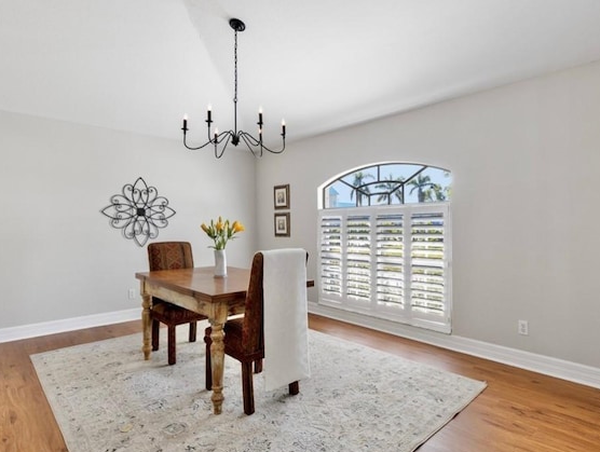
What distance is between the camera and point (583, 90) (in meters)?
2.58

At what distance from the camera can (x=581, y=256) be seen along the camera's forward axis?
260 cm

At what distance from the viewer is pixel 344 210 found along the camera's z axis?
4.36m

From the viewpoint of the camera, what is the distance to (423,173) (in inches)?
144

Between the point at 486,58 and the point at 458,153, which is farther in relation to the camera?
the point at 458,153

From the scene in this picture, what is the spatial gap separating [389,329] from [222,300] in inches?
94.3

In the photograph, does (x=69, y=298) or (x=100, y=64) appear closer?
(x=100, y=64)

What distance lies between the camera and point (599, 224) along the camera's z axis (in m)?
2.51

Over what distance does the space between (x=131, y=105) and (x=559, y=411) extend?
4.86m

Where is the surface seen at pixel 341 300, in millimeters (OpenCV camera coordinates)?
(541, 965, 4403)

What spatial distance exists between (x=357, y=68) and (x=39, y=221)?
3.83m

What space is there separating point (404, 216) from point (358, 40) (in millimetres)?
1794

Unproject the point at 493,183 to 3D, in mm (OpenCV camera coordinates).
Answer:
(1757, -381, 3055)

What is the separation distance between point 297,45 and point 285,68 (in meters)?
0.39

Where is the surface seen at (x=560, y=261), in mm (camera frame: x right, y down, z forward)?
(2091, 286, 2695)

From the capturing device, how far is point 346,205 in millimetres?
4428

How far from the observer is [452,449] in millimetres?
1821

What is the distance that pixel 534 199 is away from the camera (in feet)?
9.22

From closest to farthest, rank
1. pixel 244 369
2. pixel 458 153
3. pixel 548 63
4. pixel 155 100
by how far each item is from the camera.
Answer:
pixel 244 369, pixel 548 63, pixel 458 153, pixel 155 100

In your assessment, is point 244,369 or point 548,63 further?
point 548,63

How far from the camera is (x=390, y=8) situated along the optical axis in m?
2.50

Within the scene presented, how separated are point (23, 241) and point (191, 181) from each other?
2.09 metres

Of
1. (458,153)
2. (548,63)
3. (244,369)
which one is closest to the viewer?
(244,369)
